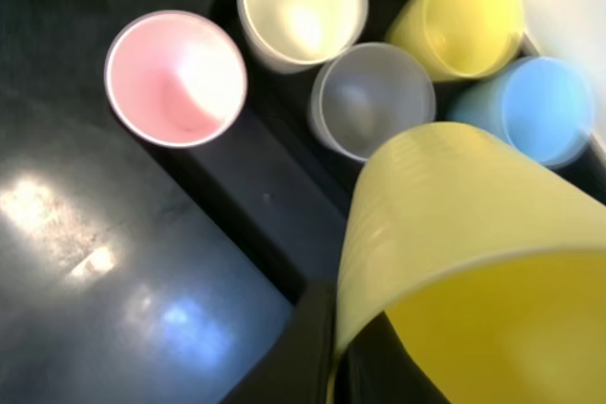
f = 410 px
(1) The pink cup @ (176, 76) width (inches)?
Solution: ~2.9 inches
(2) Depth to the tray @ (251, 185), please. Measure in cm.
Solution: ~31.3 centimeters
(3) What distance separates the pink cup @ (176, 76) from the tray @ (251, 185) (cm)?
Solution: ~10.2 centimeters
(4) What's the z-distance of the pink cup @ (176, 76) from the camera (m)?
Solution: ~0.243 meters
